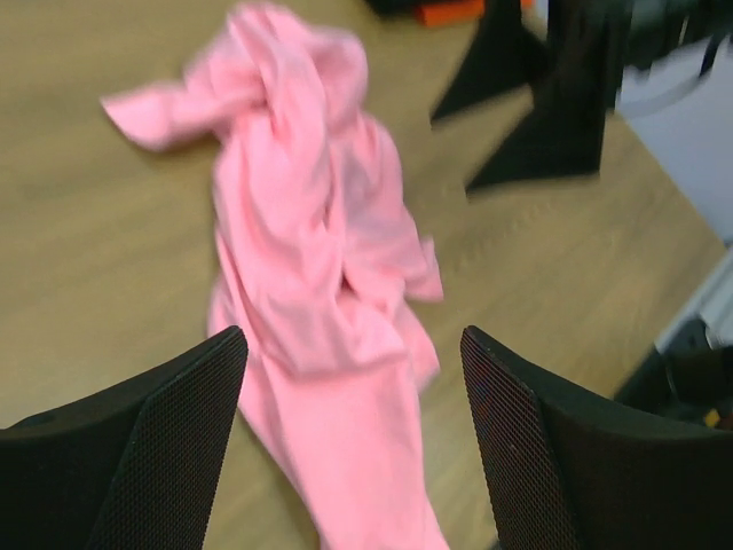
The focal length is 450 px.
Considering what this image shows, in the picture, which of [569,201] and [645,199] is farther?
[645,199]

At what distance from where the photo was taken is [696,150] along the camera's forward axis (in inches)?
24.40

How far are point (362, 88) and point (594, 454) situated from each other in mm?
402

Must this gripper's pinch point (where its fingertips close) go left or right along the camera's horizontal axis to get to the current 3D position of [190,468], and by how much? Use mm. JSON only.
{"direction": "left", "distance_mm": 36}

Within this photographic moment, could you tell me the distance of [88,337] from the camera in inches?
11.35

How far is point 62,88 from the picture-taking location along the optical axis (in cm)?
34.4

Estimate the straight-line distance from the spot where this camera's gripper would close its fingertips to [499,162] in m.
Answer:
0.178

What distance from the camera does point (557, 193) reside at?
1.720 ft

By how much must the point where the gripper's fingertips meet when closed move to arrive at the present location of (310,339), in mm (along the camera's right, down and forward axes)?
(-34, 23, 152)

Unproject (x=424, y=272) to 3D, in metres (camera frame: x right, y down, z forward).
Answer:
(0.045, -0.008, 0.369)

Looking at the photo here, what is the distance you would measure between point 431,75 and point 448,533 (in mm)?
467

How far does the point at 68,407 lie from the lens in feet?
0.272

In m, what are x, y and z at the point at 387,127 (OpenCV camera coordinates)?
(0.018, -0.158, 0.459)

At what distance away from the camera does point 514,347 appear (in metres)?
0.415

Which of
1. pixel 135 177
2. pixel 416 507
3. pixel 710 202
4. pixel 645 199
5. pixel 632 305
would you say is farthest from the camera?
pixel 710 202

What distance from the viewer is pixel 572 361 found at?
436 mm

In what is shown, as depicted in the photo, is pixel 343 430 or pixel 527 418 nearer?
pixel 527 418

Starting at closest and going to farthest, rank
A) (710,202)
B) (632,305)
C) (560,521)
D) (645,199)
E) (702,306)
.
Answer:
(560,521) < (632,305) < (702,306) < (645,199) < (710,202)

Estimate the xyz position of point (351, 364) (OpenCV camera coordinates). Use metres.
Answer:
(-0.013, 0.056, 0.304)

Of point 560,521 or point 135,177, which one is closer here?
point 560,521

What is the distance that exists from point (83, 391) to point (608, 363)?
1.504 feet

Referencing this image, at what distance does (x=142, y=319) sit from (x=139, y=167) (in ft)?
0.400

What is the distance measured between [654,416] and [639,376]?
459mm

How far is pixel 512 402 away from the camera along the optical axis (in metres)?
0.097

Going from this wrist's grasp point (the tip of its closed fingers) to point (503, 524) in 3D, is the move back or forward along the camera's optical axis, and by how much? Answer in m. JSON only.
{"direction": "back", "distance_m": 0.044}

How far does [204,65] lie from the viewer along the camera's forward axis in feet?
1.257

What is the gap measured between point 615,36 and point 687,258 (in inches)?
18.80
